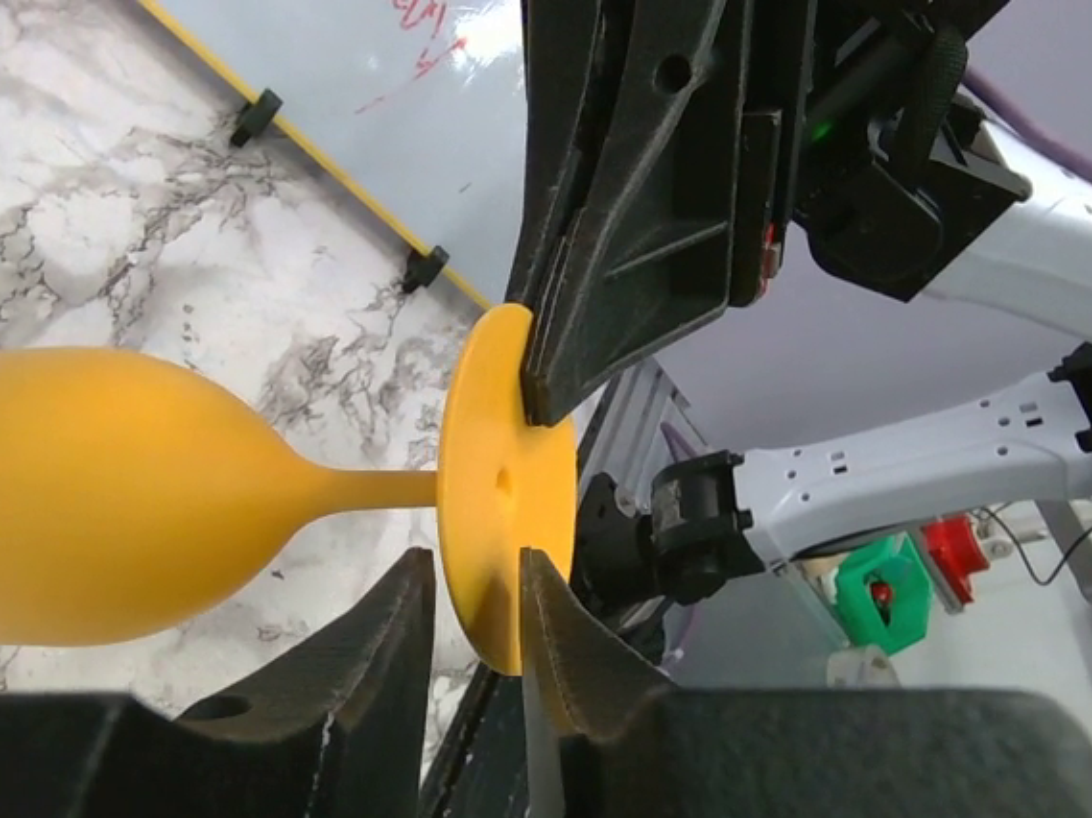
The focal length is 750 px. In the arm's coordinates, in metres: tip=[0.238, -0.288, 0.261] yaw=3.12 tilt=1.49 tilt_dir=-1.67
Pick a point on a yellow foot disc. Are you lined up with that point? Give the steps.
Yellow foot disc: at (507, 471)
Going straight down, the gripper lands at: (476, 565)
Offset right in the image ≈ 0.001 m
Offset up in the image ≈ 0.019 m
Image right, in the arm's axes = (cos(yaw), sin(yaw)) = (cos(3.12), sin(3.12)) = (-1.000, 0.022)
Image up, in the arm's axes = (-sin(yaw), cos(yaw)) = (-0.022, -1.000)
Move = offset right × image right + offset up × image up = 0.001 × (-1.000, 0.022) + 0.019 × (-0.022, -1.000) = (-0.001, -0.019) m
Target = tip + move = (0.238, -0.288) + (-0.001, -0.019) = (0.237, -0.307) m
Length of the move = √((-0.001)² + (-0.019)²) = 0.019 m
Lined up (within 0.02 m)? 0.019 < 0.02, so yes
